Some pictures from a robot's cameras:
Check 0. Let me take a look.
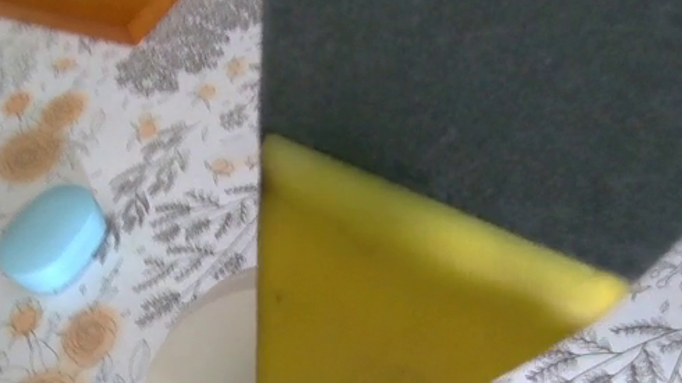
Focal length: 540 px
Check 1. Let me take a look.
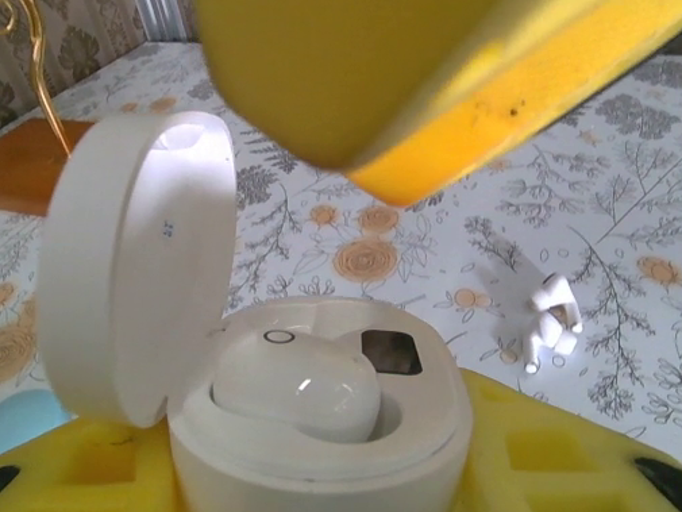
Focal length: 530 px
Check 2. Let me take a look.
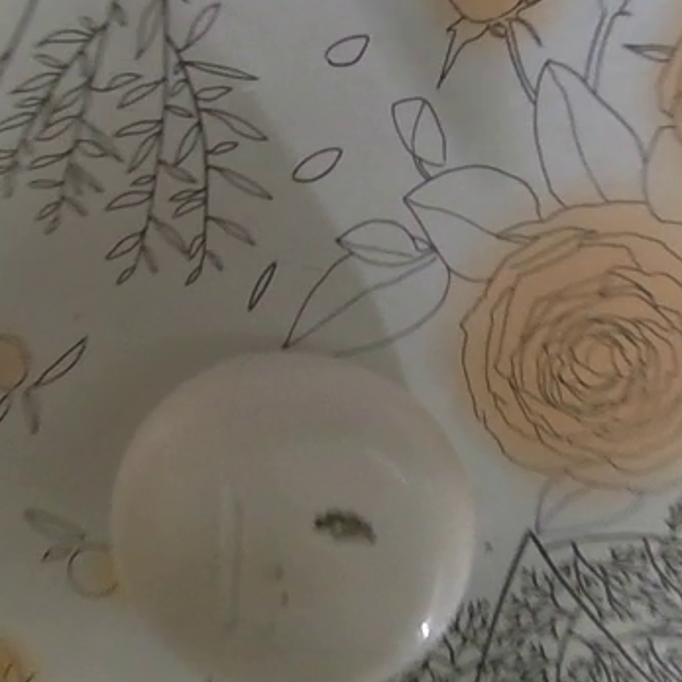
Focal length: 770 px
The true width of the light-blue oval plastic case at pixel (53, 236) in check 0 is 5.7 centimetres.
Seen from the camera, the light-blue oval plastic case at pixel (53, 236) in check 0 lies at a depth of 27.4 centimetres.
